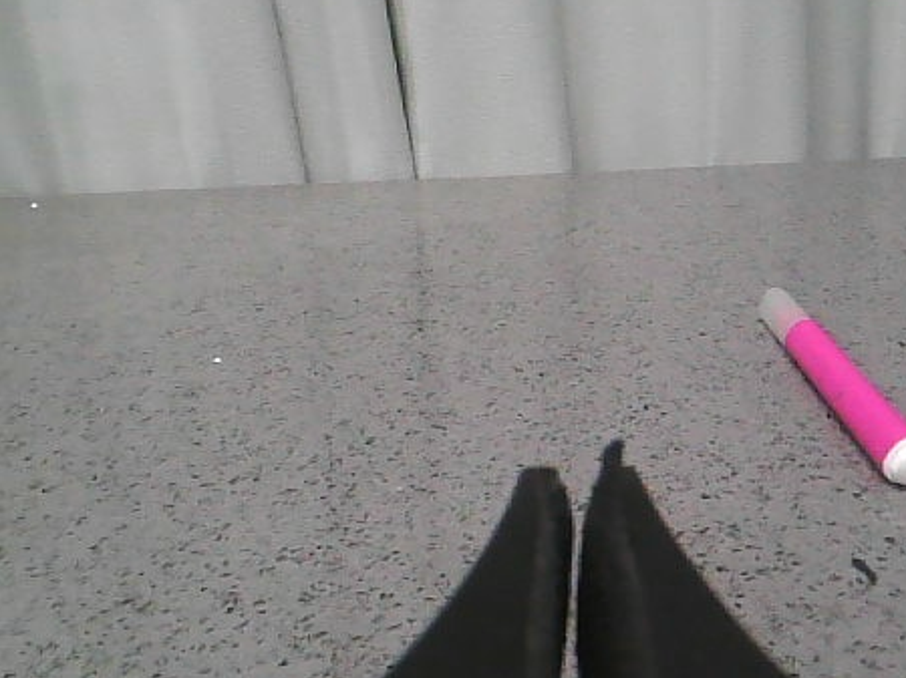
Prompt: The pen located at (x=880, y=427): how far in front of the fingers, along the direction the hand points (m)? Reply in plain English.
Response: The axial distance from the jaws to the pen located at (x=880, y=427) is 0.173 m.

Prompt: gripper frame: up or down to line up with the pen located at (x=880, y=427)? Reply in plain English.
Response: To aim directly at the pen located at (x=880, y=427), the end effector must shift, in its own frame, down.

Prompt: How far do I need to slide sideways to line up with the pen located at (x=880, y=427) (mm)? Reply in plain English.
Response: Taken left-right from the claw, the pen located at (x=880, y=427) is located 96 mm to the right.

